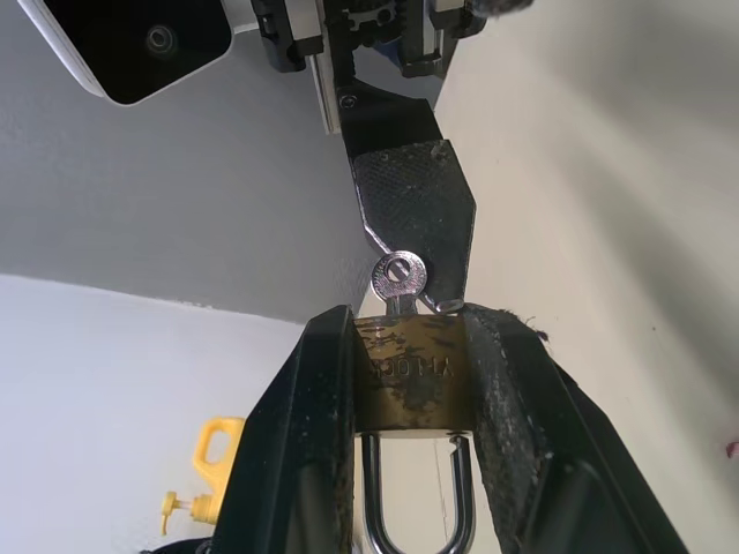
The brass padlock at (409,375) is how far from the spot at (681,424)? I need it in cm. Round it. 14cm
What margin of depth does the key at (397,277) have over the brass padlock at (409,375)? I need it in cm. Round it. 2cm
Depth to the spot at (248,462), please. I need it in cm. Round it. 6cm
